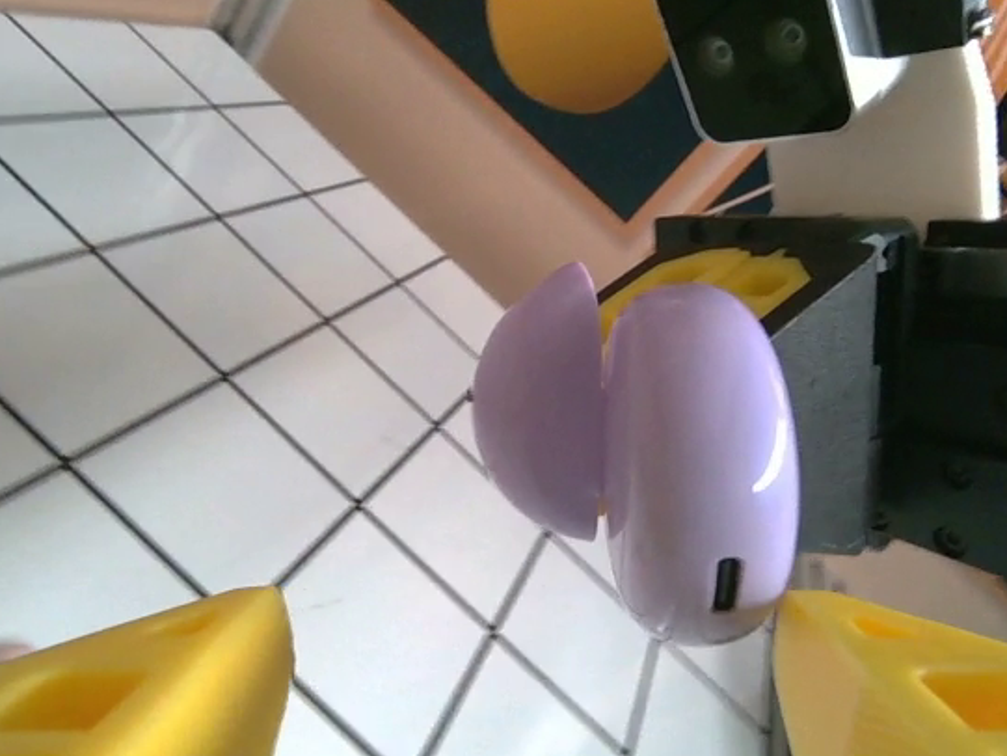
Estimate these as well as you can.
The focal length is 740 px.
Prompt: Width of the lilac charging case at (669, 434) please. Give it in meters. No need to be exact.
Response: 0.05 m

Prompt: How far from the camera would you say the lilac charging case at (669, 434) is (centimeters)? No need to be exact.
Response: 8 cm

